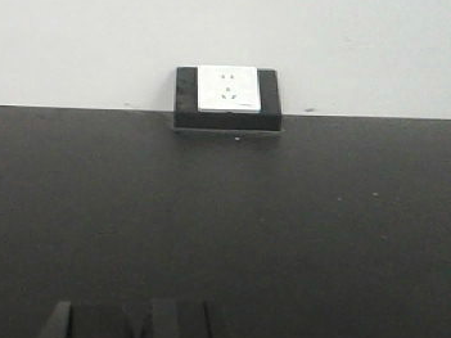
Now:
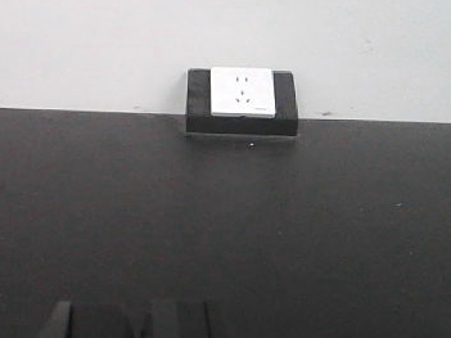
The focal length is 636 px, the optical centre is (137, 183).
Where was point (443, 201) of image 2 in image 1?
[418, 191]
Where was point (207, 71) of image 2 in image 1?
[194, 69]
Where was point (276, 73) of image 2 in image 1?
[261, 71]
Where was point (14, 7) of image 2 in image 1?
[7, 6]
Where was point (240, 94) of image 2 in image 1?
[226, 91]
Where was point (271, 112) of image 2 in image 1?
[256, 108]
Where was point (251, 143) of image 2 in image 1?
[237, 138]
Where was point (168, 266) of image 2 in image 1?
[157, 253]
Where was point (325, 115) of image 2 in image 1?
[308, 111]
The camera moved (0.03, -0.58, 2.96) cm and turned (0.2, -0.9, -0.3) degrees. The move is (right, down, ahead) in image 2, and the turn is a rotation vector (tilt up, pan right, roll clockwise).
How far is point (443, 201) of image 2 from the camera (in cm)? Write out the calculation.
Match in image 1: (418, 191)
Lens distortion: small
With the camera's turn undone = (418, 191) rotated by (-0.2, 0.9, 0.3) degrees = (430, 195)
Parallax in x = 430 - 443 = -13 px
Pixels from centre = 430 - 137 = 293 px
Depth = (focal length × move right - pixels from centre × move ahead) / parallax = (636 × 0.03 - 293 × 2.96) / (-13) = (19.08 - 867.28) / (-13) = -848.2 / (-13) = 65.2 cm
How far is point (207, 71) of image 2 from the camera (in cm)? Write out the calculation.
Match in image 1: (194, 69)
Lens distortion: small
With the camera's turn undone = (194, 69) rotated by (-0.2, 0.9, 0.3) degrees = (205, 71)
Parallax in x = 205 - 207 = -2 px, too small to triangulate
Depth by eye ≈ 87.0 cm
